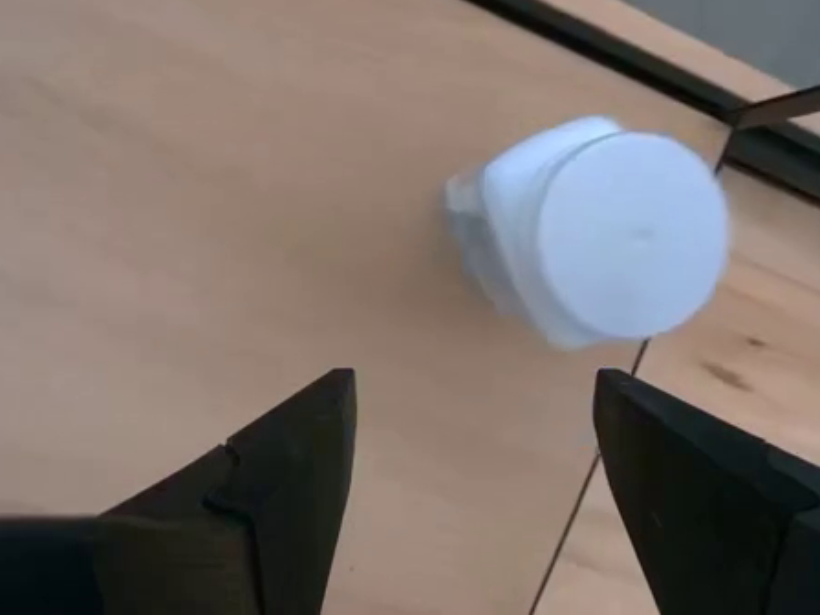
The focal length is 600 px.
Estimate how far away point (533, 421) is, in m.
0.205
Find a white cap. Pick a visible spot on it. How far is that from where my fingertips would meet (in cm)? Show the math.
Where the fingertips would meet: pixel (482, 390), depth ≈ 10.9 cm
White cap: pixel (632, 222), depth ≈ 11.0 cm
Forward = object depth - fingertip depth = 11.0 - 10.9 = 0.1 cm
Right of the fingertips ≈ 2.8 cm
Down from the fingertips ≈ -3.1 cm
Straight-line distance = √(forward² + right² + down²) = √(0.1² + 2.8² + (-3.1)²) = 4.2 cm
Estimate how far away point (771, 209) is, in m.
0.254
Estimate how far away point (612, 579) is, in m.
0.265
